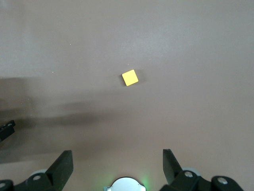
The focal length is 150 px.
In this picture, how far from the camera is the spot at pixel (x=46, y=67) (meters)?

0.634 meters.

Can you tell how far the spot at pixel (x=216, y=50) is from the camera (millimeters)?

Close to 615 millimeters.

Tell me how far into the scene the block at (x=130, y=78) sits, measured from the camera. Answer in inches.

It's about 23.9 inches away.

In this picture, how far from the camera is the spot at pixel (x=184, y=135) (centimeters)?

The depth is 69.1 centimeters.

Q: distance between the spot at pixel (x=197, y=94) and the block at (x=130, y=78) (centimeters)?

That's roughly 29.9 centimeters.

